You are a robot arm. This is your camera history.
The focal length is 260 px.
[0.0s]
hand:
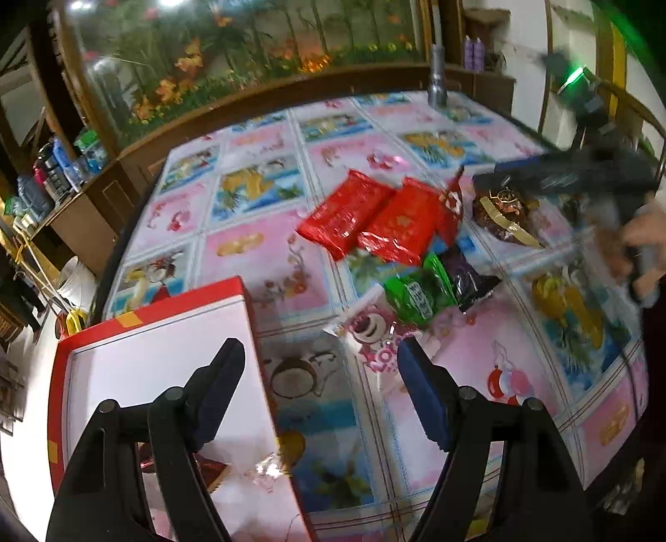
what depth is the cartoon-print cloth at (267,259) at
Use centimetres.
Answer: 24.3
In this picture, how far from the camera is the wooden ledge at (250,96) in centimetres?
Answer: 96.3
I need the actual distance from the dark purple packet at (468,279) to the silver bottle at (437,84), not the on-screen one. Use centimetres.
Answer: 50.8
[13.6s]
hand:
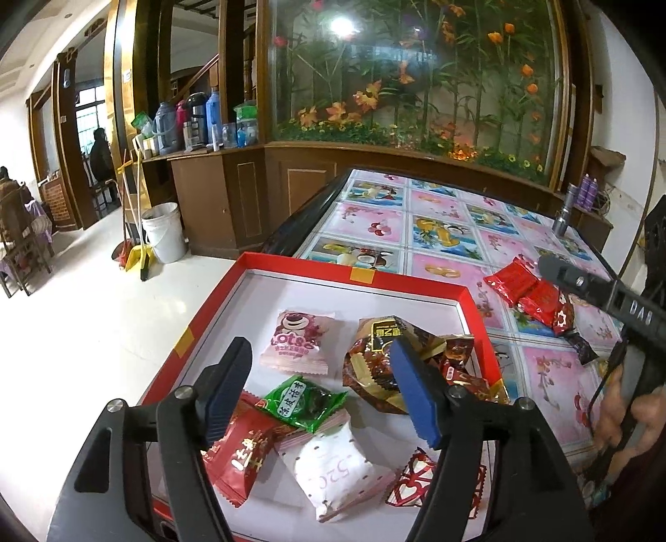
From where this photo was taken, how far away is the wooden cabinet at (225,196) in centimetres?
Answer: 139.5
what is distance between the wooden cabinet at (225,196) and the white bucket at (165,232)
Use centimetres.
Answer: 55.4
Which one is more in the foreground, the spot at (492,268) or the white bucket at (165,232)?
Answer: spot at (492,268)
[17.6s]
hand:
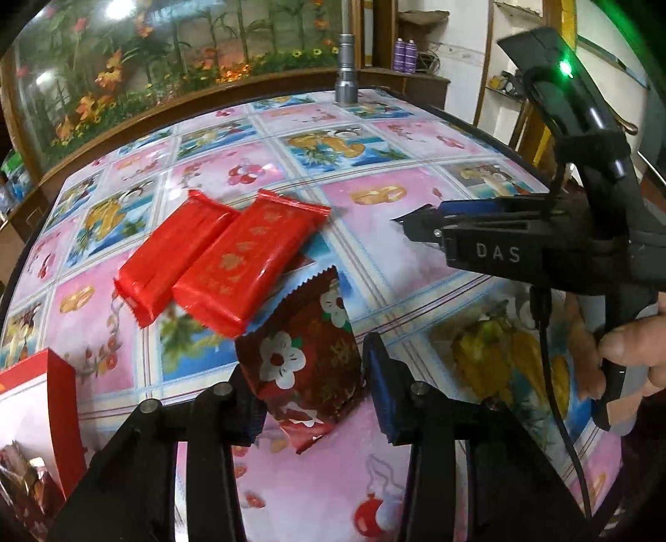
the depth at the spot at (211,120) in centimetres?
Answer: 39.5
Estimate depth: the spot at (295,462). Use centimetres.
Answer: 9.2
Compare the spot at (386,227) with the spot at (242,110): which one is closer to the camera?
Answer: spot at (386,227)
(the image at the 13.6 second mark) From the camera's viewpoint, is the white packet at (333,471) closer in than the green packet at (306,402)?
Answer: Yep
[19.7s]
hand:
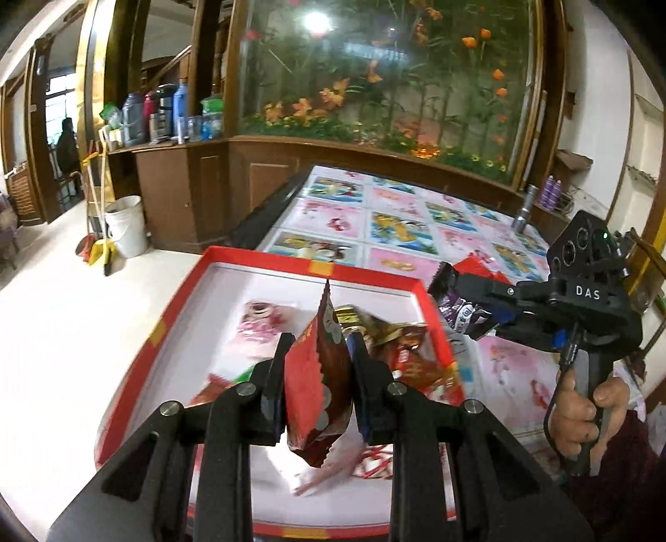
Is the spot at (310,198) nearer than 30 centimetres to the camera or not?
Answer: Nope
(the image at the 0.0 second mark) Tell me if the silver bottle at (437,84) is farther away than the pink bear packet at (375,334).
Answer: Yep
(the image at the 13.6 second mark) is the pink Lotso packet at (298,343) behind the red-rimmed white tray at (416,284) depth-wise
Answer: Nope
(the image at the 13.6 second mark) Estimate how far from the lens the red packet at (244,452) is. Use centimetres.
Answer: 11.6
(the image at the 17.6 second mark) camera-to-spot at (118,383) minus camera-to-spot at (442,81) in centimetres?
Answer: -101.9
